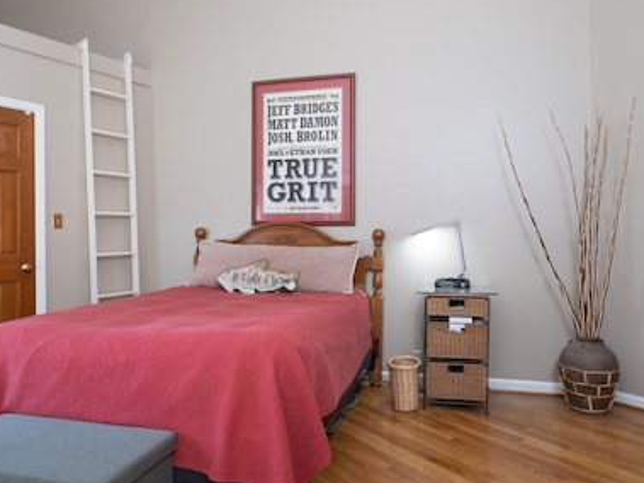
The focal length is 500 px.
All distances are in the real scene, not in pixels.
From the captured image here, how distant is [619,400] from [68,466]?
126 inches

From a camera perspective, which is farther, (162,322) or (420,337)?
(420,337)

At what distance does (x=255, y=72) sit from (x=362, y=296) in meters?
1.99

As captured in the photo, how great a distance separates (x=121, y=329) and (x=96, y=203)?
2217 mm

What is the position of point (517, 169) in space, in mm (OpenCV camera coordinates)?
(1353, -499, 3475)

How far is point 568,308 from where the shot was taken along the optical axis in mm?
3403

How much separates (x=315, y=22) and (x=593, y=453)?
11.0 feet

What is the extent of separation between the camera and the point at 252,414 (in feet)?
5.83

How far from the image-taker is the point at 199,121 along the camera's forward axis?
13.8 ft

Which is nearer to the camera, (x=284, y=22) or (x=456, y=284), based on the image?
(x=456, y=284)

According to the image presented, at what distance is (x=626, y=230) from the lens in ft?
10.6

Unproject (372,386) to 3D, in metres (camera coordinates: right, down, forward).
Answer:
(0.37, 1.04, 3.61)

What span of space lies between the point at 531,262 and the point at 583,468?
4.87 feet

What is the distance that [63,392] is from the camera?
1934 millimetres

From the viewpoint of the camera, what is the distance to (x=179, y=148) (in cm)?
426

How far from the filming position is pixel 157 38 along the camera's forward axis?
4294mm

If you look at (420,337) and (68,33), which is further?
(68,33)

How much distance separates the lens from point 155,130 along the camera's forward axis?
434cm

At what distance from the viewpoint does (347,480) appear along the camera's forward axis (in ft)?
7.26

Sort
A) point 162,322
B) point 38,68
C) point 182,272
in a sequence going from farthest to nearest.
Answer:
point 182,272 → point 38,68 → point 162,322

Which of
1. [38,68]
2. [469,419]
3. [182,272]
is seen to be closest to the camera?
[469,419]

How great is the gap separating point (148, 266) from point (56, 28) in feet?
7.60

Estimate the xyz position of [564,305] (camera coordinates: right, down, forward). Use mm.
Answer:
(1655, 434, 3415)
